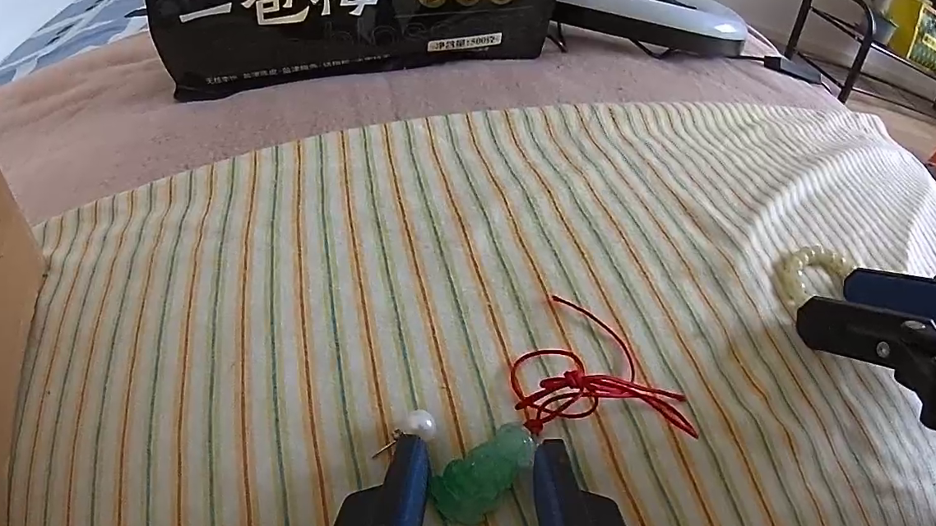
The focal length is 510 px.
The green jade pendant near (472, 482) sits 112 millimetres from the camera.
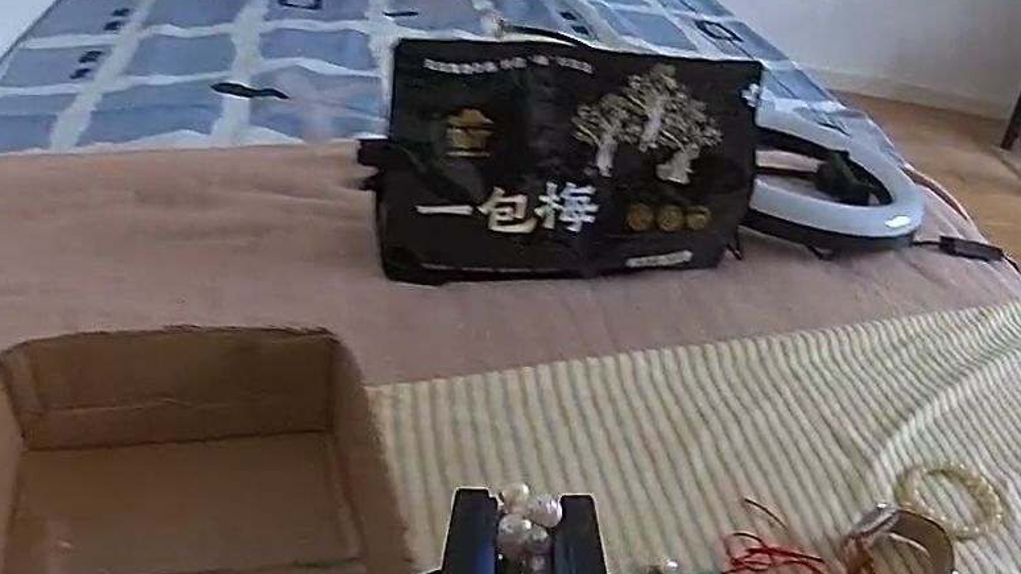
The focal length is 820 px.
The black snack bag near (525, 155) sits 469 millimetres from the camera.
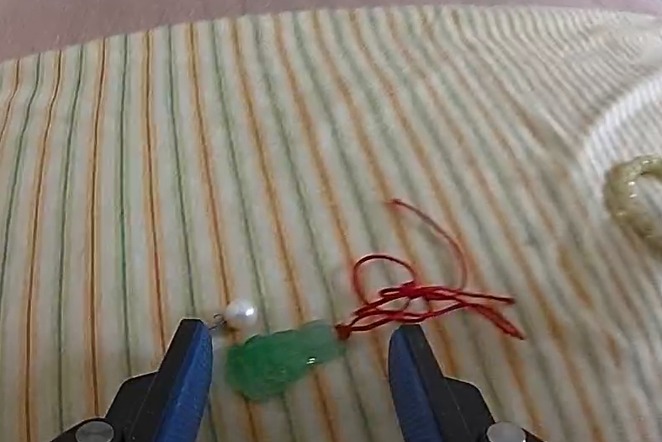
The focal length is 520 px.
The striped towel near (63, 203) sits 153 millimetres from the camera.
